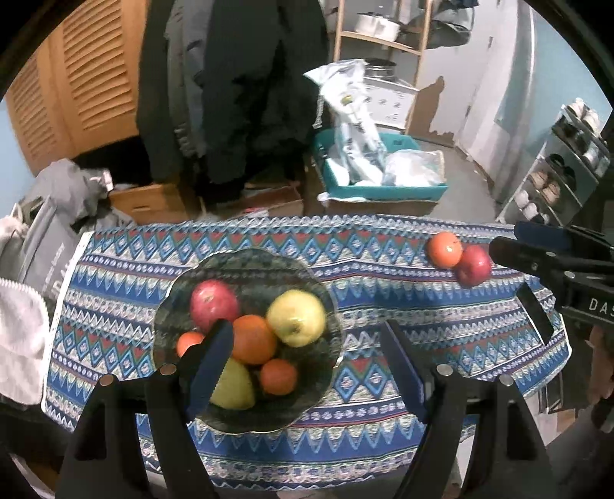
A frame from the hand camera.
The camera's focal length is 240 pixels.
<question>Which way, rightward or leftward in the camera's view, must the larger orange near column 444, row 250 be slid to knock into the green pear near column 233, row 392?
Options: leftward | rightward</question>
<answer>leftward</answer>
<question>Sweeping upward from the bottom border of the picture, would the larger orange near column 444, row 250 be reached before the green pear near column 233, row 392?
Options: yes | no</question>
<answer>no</answer>
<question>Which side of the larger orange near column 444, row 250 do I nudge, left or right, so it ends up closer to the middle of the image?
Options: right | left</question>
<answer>right</answer>
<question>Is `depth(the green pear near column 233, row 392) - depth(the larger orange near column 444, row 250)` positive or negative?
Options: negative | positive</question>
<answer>negative</answer>
